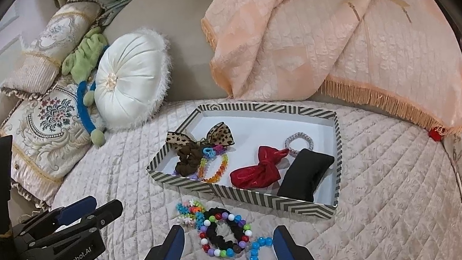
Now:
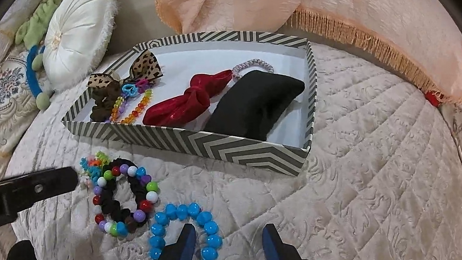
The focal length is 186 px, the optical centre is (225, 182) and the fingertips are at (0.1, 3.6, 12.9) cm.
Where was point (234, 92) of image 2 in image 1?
[293, 168]
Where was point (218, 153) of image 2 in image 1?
[287, 208]
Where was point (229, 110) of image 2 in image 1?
[292, 182]
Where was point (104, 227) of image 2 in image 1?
[214, 252]
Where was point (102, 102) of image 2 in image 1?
[186, 159]
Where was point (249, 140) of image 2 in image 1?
[307, 202]
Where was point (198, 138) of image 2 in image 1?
[278, 200]
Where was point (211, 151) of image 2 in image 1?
[283, 207]
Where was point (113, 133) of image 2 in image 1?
[210, 189]
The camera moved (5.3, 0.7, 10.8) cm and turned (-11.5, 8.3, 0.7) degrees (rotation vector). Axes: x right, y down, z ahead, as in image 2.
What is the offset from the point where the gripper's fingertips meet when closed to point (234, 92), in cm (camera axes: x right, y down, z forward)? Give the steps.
In image 1: (293, 168)
Lens distortion: too large to triangulate
Depth by eye ≈ 14.7 cm
Right of the camera ≈ 0.7 cm
Down from the camera ≈ -7.7 cm
From the fingertips = (right, down, depth) − fingertips = (0.7, -7.7, 14.7) − (0.1, 3.6, 12.9) = (0.6, -11.3, 1.8) cm
Would the fingertips close on that exact spot? no
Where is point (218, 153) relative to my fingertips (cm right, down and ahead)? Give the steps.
In image 1: (287, 208)
Lens distortion: too large to triangulate
Depth by eye ≈ 14.3 cm
Right of the camera = (x − centre x) × depth ÷ focal length = (218 − 225) × 14.3 ÷ 186 = -0.5 cm
Down from the camera = (y − centre y) × depth ÷ focal length = (153 − 182) × 14.3 ÷ 186 = -2.2 cm
From the fingertips = (right, down, depth) − fingertips = (-0.5, -2.2, 14.3) − (0.1, 3.6, 12.9) = (-0.6, -5.8, 1.4) cm
Would the fingertips close on that exact spot? no
